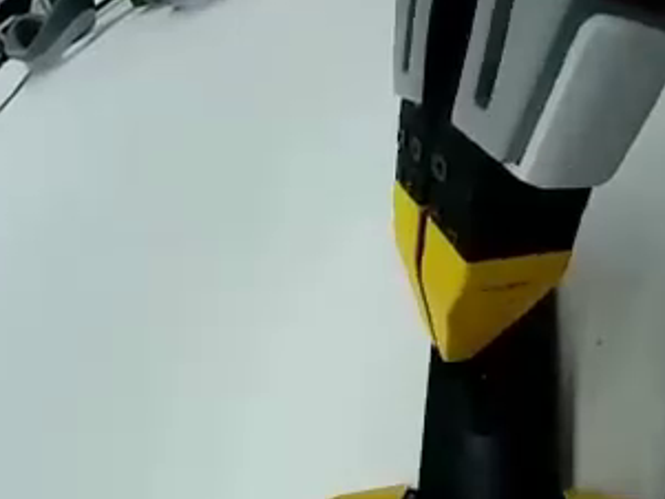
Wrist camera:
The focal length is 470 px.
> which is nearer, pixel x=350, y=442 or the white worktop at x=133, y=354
pixel x=350, y=442
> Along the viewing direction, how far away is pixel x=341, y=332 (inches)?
6.6
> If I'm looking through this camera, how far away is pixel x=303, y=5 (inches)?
14.9
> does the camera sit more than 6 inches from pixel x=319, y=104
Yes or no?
yes
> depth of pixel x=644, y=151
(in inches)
6.9
